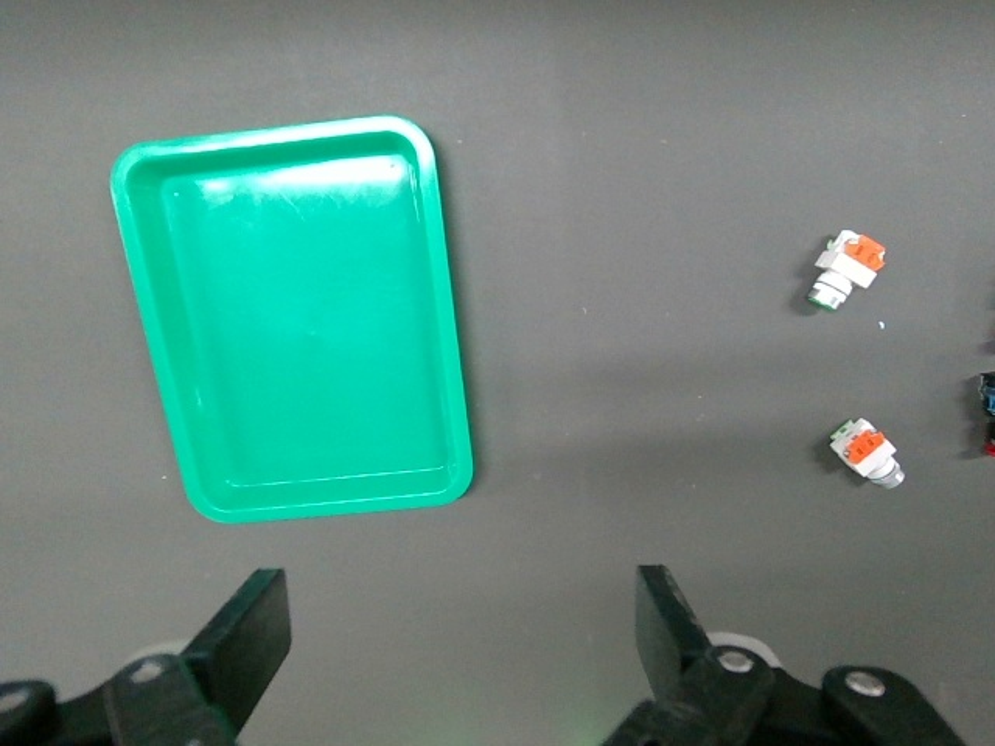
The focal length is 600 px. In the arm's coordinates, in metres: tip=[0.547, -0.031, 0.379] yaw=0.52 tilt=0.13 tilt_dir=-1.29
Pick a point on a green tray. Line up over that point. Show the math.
Green tray: pixel (285, 247)
Where the gripper would land: (503, 359)
Error right in the image ≈ -0.185 m
Error up in the image ≈ 0.103 m
Image right, in the arm's axes = (cos(yaw), sin(yaw)) = (cos(0.52), sin(0.52)) = (0.868, 0.497)
Image up, in the arm's axes = (-sin(yaw), cos(yaw)) = (-0.497, 0.868)
Move = error right × image right + error up × image up = -0.185 × (0.868, 0.497) + 0.103 × (-0.497, 0.868) = (-0.212, -0.003) m
New position = tip + move = (0.547, -0.031) + (-0.212, -0.003) = (0.335, -0.034) m
Distance to move = √((-0.212)² + (-0.003)²) = 0.212 m
Lined up to begin with (within 0.02 m)? 0.212 ≥ 0.02, so no
